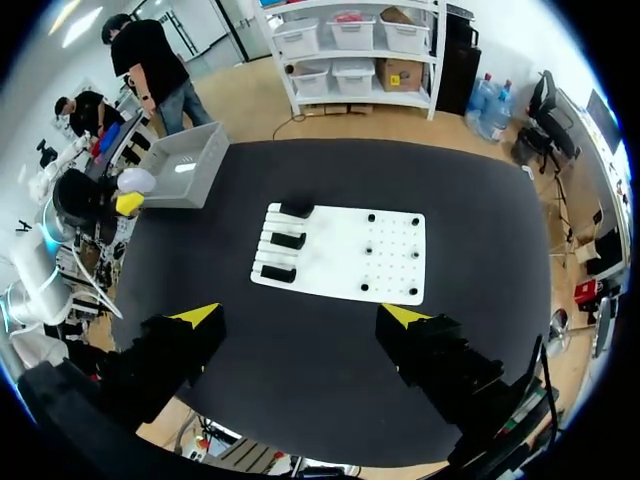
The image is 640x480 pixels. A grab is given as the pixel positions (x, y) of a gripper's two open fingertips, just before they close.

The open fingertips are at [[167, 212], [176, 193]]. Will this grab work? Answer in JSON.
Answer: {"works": true}

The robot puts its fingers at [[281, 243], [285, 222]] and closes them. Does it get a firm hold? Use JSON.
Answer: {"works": false, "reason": "finger_hits_object"}

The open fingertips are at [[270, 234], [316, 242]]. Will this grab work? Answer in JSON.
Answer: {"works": true}

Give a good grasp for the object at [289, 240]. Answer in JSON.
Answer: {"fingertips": [[288, 254], [293, 232]]}

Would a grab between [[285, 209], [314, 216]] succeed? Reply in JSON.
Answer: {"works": false, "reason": "too_narrow"}

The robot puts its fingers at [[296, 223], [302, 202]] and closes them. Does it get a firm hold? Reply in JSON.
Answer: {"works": true}

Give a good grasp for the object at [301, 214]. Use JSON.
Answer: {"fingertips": [[279, 214], [320, 210]]}

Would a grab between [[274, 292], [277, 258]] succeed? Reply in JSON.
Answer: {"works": true}

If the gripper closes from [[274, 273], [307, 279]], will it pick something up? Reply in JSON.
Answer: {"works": false, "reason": "finger_hits_object"}

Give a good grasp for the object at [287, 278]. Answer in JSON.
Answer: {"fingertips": [[279, 287], [281, 262]]}

